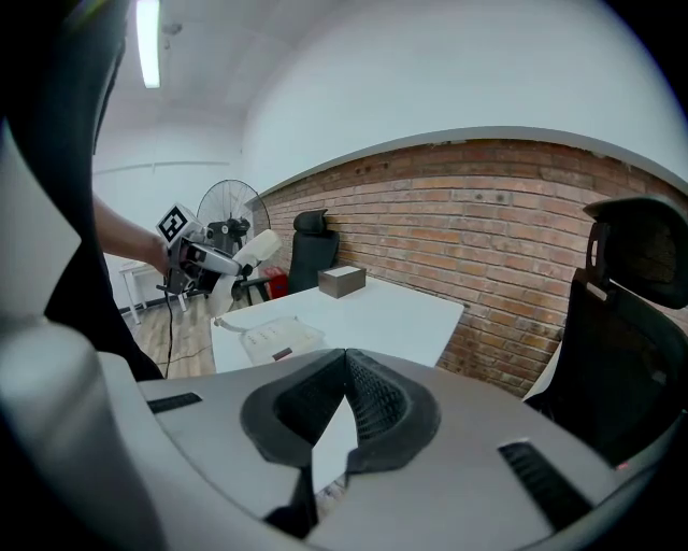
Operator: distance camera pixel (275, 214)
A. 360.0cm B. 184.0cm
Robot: B
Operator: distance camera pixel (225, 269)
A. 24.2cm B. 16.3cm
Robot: A
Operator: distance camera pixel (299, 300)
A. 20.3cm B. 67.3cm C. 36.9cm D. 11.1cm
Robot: B
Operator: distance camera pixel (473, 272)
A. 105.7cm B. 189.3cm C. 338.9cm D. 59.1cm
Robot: D
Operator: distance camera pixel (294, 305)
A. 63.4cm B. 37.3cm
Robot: A
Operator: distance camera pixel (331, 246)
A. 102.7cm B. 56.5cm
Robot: A
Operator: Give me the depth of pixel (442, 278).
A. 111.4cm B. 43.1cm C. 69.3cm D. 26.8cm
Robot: C
